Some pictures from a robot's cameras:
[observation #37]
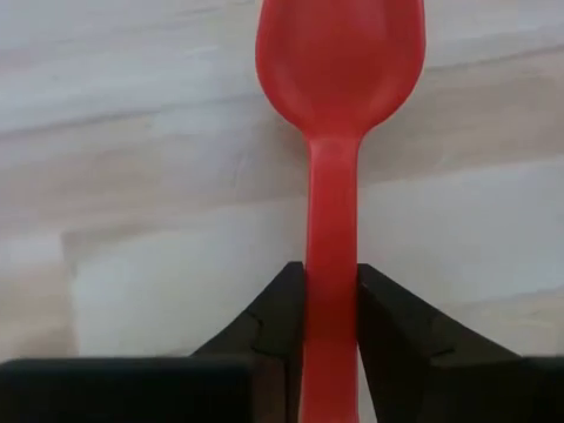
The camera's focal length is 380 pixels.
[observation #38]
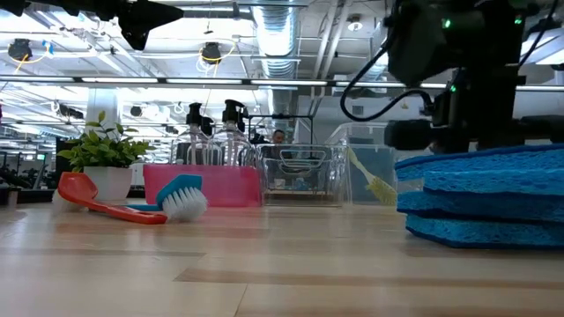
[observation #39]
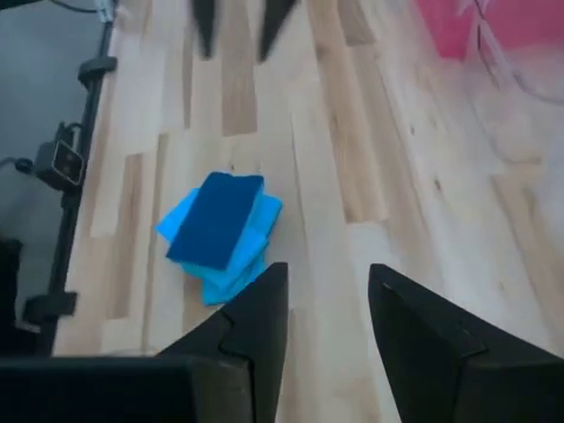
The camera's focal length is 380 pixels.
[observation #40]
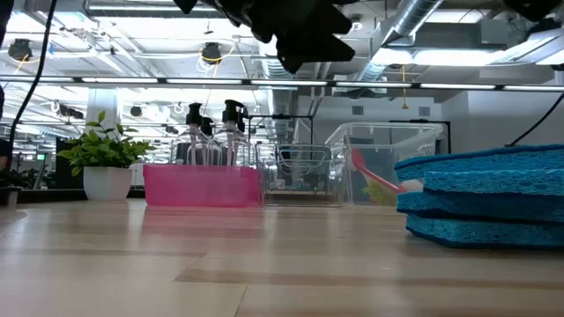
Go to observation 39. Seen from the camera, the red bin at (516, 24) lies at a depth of 0.434m.
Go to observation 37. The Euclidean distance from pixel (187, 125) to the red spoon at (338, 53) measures 0.054m.
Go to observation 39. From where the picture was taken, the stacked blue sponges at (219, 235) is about 0.335m away.
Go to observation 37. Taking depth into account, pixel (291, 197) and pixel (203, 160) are 0.032m apart.
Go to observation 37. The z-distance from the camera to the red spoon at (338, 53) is 0.102m.
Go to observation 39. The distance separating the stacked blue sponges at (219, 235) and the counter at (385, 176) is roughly 0.185m.
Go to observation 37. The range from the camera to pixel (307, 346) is 0.090m.
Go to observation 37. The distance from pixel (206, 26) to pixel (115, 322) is 0.103m.
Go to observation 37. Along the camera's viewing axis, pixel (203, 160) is 0.126m out.
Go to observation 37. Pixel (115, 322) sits 0.128m from the camera.
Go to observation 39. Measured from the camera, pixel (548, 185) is 0.371m away.
